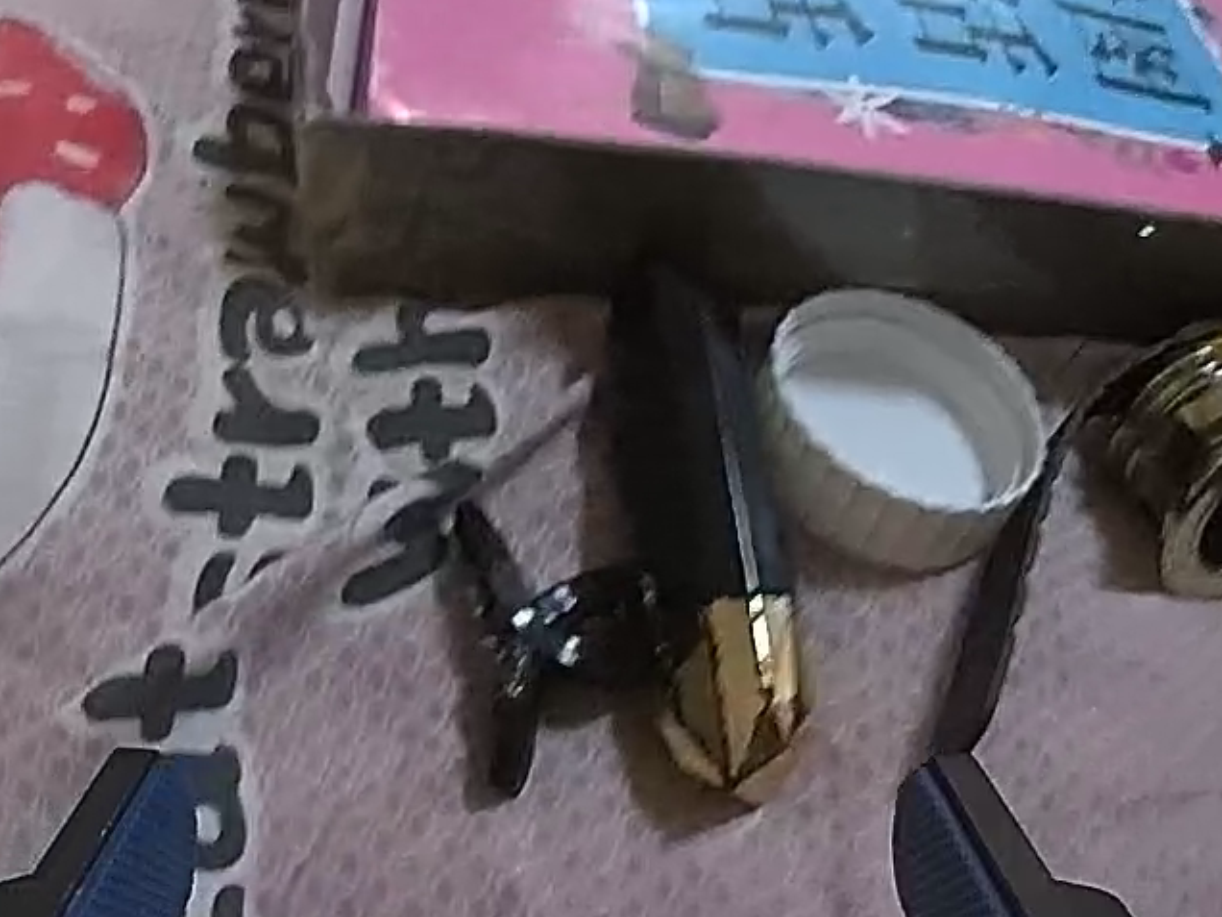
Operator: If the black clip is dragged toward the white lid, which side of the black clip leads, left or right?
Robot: right
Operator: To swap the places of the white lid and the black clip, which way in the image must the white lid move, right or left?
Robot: left
